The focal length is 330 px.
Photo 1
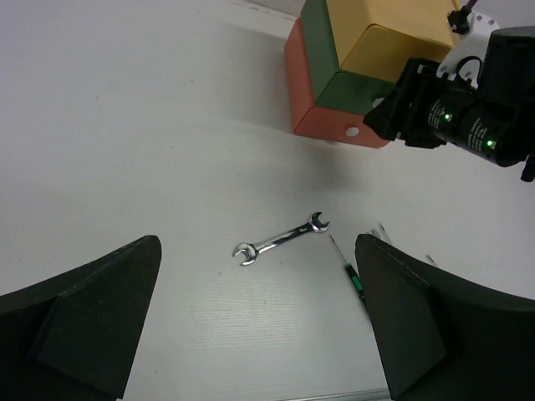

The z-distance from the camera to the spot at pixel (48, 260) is 338 mm.
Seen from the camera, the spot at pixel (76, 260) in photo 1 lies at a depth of 348 mm.
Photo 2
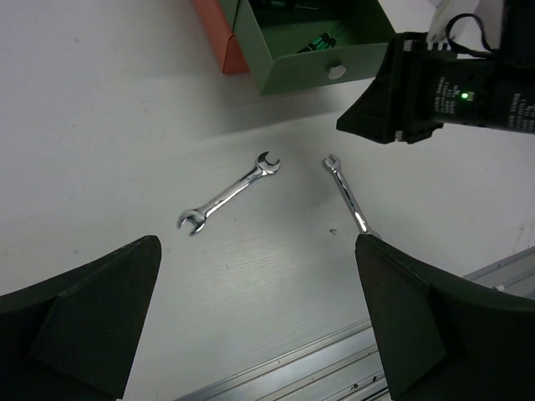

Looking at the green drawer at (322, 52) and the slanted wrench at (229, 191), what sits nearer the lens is the green drawer.
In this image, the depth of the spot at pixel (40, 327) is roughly 73 mm.
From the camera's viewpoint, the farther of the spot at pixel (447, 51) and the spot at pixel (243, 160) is the spot at pixel (243, 160).
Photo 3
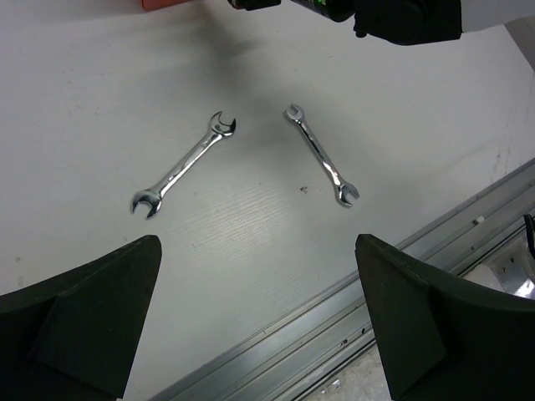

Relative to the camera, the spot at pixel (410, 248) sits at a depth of 422 mm.
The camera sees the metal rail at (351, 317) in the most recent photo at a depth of 374 mm.
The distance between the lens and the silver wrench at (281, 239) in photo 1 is 443 mm.
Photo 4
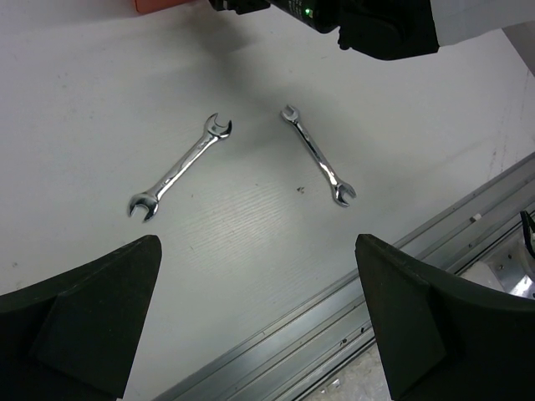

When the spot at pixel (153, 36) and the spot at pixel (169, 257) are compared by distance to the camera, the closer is the spot at pixel (169, 257).
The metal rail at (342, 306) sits 375 mm from the camera.
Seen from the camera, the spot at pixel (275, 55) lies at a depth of 444 mm.
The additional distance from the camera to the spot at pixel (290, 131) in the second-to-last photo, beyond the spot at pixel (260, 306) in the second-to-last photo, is 68 mm.
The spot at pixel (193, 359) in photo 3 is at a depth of 315 mm.
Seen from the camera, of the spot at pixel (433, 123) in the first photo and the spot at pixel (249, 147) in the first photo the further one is the spot at pixel (249, 147) in the first photo.
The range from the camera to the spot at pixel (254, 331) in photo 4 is 339 mm.
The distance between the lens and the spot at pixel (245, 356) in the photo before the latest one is 330 mm.
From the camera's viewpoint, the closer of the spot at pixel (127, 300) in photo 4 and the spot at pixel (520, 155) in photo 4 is the spot at pixel (127, 300) in photo 4.
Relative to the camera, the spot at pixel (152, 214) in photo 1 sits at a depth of 396 mm.
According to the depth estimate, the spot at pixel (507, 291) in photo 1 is 558 mm from the camera.
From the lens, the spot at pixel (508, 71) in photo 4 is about 592 mm away.
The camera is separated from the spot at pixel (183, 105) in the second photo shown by 422 mm.
